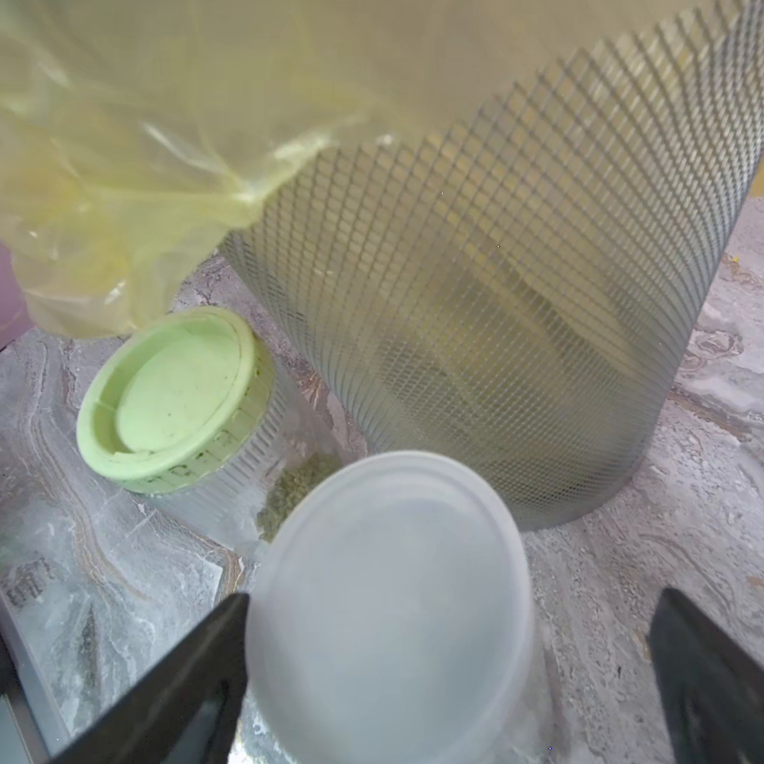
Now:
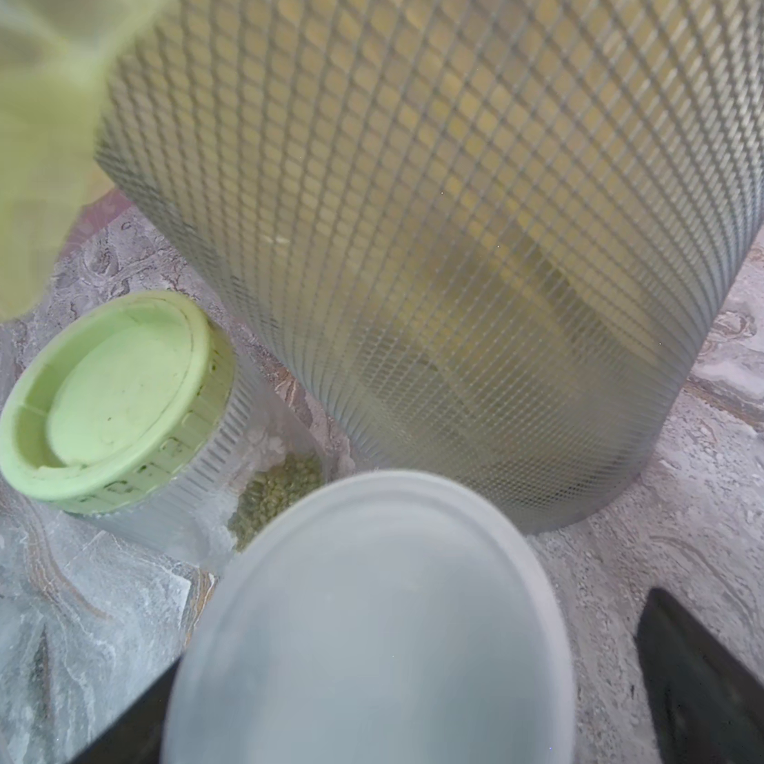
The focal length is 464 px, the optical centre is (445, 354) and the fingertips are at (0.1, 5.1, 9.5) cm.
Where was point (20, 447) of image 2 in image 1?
[96, 436]
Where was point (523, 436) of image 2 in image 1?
[520, 436]
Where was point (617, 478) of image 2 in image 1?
[610, 481]
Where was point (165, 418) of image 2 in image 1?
[218, 414]
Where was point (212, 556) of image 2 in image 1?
[244, 542]
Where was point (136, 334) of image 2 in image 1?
[190, 343]
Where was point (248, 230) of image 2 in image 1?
[306, 266]
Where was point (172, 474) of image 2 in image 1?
[222, 462]
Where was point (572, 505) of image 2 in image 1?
[569, 505]
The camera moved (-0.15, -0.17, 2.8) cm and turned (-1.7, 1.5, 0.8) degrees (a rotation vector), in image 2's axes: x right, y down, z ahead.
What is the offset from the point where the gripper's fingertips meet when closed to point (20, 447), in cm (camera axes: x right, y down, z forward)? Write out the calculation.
Match in image 1: (96, 436)
Lens distortion: small
With the camera's turn undone = (96, 436) rotated by (1.7, -1.5, -0.8) degrees = (80, 428)
Disparity in x = 80 - 20 = 60 px
Pixels from centre = 80 - 445 = -365 px
Depth = (focal length * move right - pixels from centre * move ahead) / disparity = (464 * (-0.15) - (-365) * 2.8) / 60 = (-69.6 - (-1022)) / 60 = 952.4 / 60 = 15.9 cm
Right of the camera: about -14.6 cm
Down from the camera: about 3.0 cm
From the fingertips = (right, down, depth) - fingertips = (-14.6, 3.0, 15.9) - (0.1, 5.1, 9.5) = (-14.7, -2.1, 6.4) cm
Between the fingers? no
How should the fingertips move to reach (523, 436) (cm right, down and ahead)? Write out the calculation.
Match in image 1: (520, 436)
Lens distortion: small
With the camera's turn undone = (520, 436) rotated by (1.7, -1.5, -0.8) degrees = (508, 421)
Disparity in x = 508 - 523 = -15 px
Pixels from centre = 508 - 445 = 63 px
Depth = (focal length * move right - pixels from centre * move ahead) / disparity = (464 * (-0.15) - 63 * 2.8) / (-15) = (-69.6 - 176.4) / (-15) = -246 / (-15) = 16.4 cm
Right of the camera: about 2.7 cm
Down from the camera: about 2.7 cm
From the fingertips = (right, down, depth) - fingertips = (2.7, 2.7, 16.4) - (0.1, 5.1, 9.5) = (2.6, -2.4, 6.9) cm
Between the fingers? no
